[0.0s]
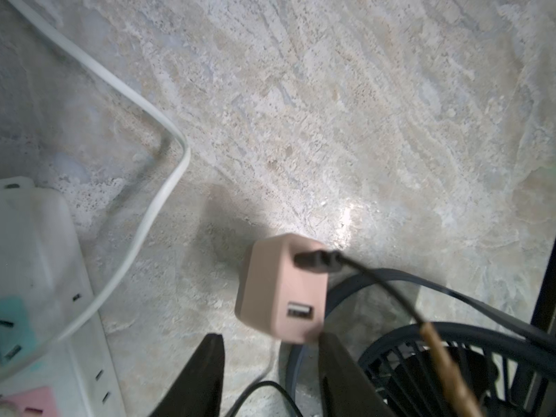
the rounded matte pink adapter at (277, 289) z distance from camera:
95mm
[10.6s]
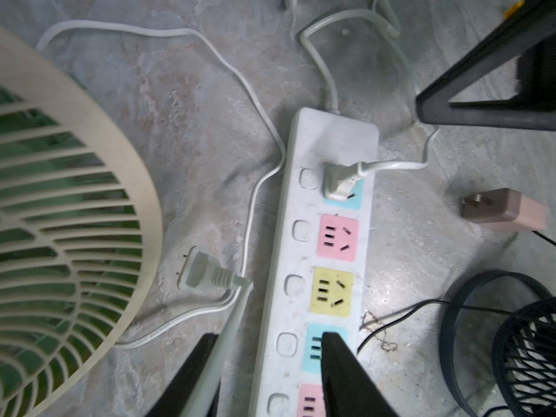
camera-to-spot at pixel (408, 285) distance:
232mm
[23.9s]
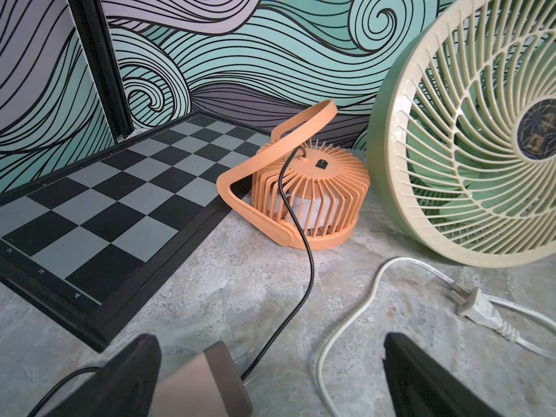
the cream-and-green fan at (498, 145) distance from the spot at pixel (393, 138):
84mm
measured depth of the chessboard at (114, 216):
196mm
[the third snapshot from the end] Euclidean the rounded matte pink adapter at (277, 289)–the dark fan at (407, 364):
92mm
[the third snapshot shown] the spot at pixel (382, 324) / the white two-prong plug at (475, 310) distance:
80mm
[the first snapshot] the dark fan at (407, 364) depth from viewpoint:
128mm
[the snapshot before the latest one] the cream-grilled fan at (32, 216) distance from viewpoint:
91mm
